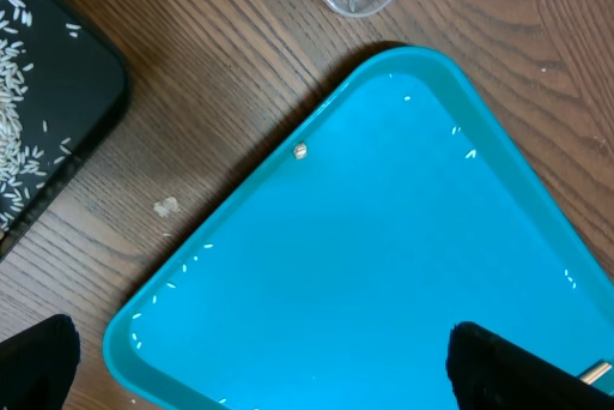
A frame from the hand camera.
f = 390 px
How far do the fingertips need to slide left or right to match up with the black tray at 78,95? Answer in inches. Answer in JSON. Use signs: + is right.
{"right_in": -4.0}
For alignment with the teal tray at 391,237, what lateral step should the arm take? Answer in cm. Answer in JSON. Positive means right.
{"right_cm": 9.2}
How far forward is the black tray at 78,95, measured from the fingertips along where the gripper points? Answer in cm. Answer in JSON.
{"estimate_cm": 14.4}
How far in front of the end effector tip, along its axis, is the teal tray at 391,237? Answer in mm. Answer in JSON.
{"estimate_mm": 168}
